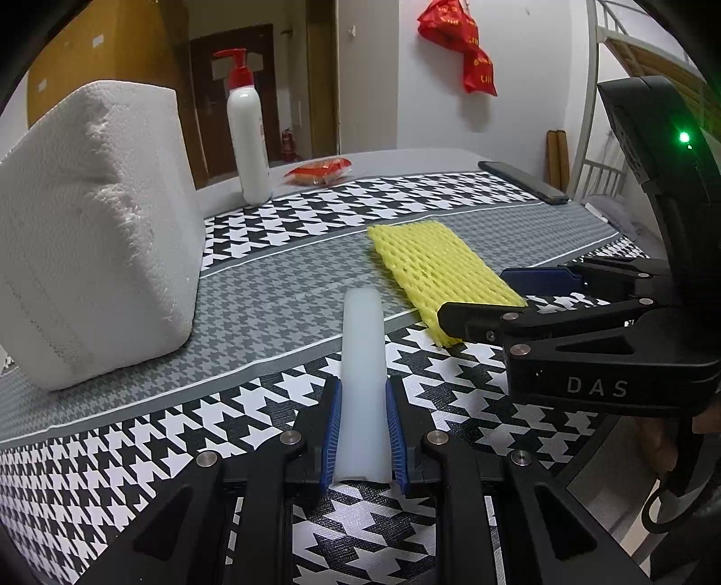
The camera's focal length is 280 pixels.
Question: For my depth test, please say which of the surface at (576, 254) and the surface at (370, 335) is the farther object.
Answer: surface at (576, 254)

Question: Estimate the real-world distance between the surface at (215, 115) and the surface at (177, 199). Give it in millimetres.
Answer: 3704

Question: what is distance between the surface at (371, 261) and the surface at (236, 210)
Give it in millimetres.
Answer: 197

Question: Can you tell if the surface at (177, 199) is more than 100mm away from the camera?
Answer: yes

Question: what depth is the surface at (215, 115) at
Give it in millimetres.
Answer: 2439

Question: quick q: the surface at (236, 210) farther from cam than the surface at (371, 261)?
Answer: yes

